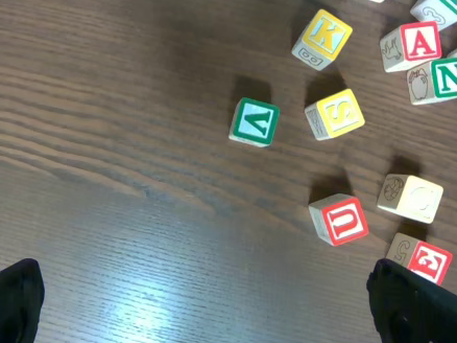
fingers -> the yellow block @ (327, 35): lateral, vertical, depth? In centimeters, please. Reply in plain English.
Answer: 9.6 cm right, 4.4 cm up and 20.6 cm forward from the fingertips.
